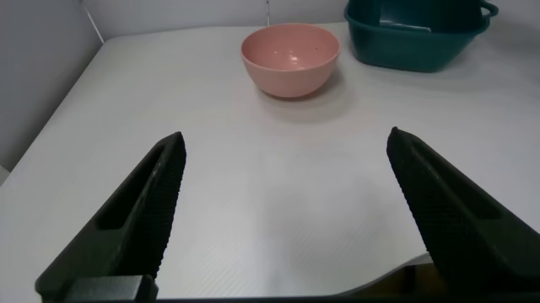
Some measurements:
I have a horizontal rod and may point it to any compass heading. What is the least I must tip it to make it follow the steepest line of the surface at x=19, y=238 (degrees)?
0 deg
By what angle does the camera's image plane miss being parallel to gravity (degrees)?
47 deg
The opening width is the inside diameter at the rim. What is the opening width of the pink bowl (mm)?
140 millimetres
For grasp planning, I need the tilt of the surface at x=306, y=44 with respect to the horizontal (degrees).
70 deg
